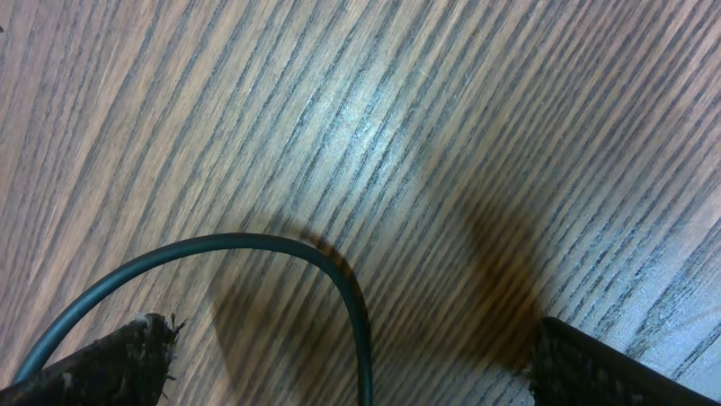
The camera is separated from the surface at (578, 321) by 4 inches.
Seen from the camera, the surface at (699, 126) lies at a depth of 3 inches.
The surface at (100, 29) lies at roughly 5 inches from the camera.
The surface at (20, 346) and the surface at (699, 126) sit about 9 inches from each other.
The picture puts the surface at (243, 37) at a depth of 4 inches.
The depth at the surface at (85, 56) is 5 inches.
